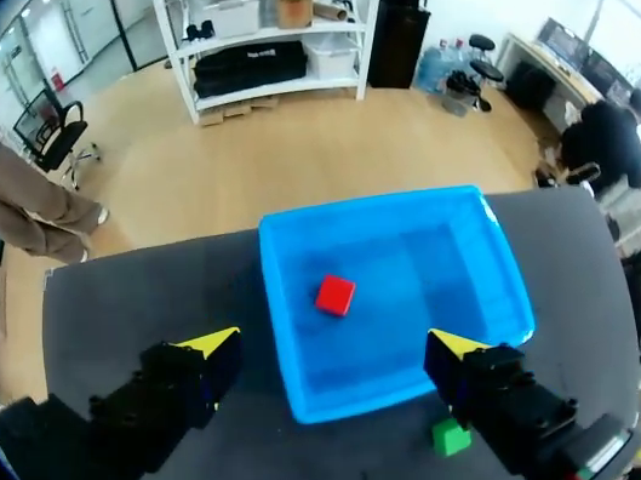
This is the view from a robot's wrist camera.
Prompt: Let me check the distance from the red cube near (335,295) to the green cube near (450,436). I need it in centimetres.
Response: Estimated: 18.4 cm.

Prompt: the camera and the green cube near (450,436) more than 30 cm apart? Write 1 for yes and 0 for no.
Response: 0

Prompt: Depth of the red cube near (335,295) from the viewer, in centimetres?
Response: About 22.0 cm.

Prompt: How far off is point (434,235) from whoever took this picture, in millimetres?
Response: Somewhere near 280 mm.

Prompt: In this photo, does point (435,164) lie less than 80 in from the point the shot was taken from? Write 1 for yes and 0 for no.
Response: 1

